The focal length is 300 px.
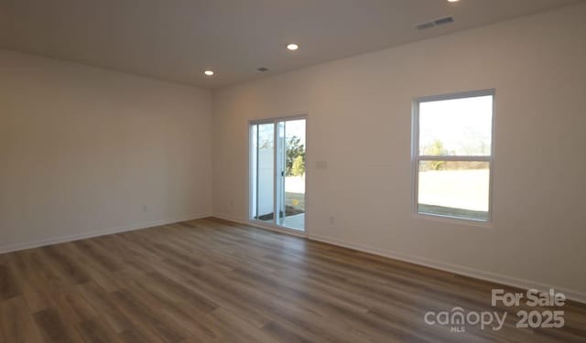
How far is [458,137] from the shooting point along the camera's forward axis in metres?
3.61

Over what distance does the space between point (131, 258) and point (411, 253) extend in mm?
3714

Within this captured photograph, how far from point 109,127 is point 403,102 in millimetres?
4844

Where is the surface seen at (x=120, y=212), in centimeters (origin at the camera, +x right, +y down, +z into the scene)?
(-313, 75, 536)

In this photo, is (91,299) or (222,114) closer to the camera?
(91,299)

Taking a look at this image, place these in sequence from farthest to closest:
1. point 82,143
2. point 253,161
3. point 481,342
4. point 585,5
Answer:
point 253,161 → point 82,143 → point 585,5 → point 481,342

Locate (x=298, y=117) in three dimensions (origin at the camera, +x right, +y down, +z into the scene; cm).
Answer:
(10, -94, 514)

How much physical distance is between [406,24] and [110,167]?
16.8 ft

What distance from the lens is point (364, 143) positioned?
167 inches

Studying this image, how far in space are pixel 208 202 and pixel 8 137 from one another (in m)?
3.52

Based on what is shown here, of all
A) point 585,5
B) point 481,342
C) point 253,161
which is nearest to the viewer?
point 481,342

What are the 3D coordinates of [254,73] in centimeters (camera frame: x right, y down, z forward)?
(-70, -176, 530)

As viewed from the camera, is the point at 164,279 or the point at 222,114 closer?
the point at 164,279

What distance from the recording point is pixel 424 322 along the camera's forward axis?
2457 mm

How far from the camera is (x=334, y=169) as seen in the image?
15.1 ft

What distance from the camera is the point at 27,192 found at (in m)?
4.37

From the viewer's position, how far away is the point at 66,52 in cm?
425

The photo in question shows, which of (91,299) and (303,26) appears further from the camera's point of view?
(303,26)

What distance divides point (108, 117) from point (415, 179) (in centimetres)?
510

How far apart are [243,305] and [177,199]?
4.03 meters

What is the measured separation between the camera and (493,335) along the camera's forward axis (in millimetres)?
2307

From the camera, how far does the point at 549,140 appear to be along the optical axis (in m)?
2.95

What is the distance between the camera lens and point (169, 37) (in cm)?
370
